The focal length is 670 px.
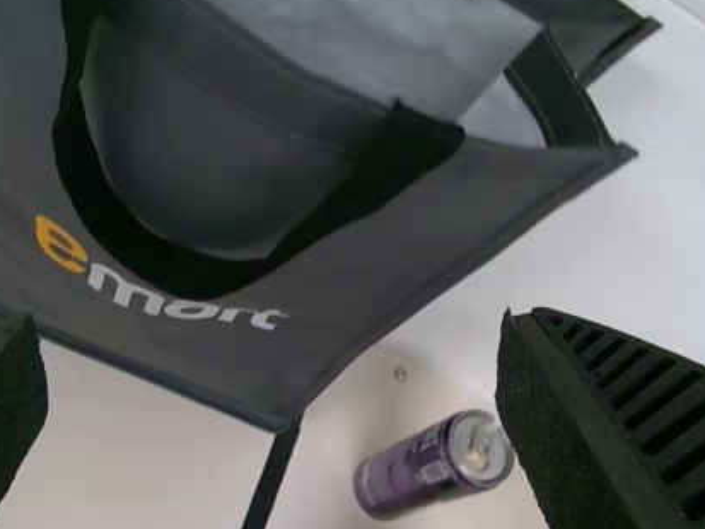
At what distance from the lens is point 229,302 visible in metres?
0.385

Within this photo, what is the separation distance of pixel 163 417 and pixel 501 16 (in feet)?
1.287

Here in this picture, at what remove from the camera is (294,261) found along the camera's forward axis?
1.106 feet

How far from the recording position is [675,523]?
6.9 centimetres

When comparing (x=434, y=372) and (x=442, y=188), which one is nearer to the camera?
(x=442, y=188)

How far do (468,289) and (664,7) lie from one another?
265 millimetres

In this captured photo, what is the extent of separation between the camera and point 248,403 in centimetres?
54.2

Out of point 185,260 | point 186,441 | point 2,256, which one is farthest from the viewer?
point 186,441

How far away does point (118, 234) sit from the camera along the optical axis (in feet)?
0.991

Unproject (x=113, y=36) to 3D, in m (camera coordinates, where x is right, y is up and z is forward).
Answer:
(-0.083, 0.079, 0.230)

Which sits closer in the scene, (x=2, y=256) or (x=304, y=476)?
(x=2, y=256)

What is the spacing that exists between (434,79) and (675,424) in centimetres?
26.6

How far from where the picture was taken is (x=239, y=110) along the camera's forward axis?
0.780 feet

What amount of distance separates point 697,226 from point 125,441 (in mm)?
438

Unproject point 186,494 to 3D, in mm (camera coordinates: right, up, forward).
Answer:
(-130, -180, 514)

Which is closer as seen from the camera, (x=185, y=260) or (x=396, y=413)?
(x=185, y=260)

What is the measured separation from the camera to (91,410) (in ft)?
1.678

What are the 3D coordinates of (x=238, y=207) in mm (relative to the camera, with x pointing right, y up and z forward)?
(-49, 24, 284)

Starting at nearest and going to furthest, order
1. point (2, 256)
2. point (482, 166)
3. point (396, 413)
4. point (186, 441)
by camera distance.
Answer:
point (482, 166) < point (2, 256) < point (186, 441) < point (396, 413)

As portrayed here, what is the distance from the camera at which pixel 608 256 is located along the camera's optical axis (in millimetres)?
486

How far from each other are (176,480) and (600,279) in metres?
0.358

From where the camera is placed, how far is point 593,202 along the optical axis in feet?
1.479

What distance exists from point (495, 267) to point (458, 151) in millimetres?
295
